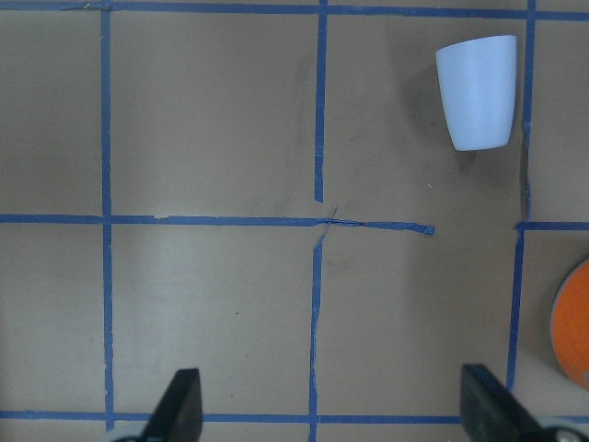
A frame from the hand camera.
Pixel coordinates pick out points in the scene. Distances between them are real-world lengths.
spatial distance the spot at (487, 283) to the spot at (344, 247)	0.175 meters
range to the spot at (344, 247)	0.498 meters
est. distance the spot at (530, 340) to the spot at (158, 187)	0.475 meters
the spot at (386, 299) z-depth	0.504 meters
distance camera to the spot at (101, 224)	0.491 meters
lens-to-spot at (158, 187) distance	0.489 meters
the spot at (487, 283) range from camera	0.504 meters
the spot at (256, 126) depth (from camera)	0.484 meters
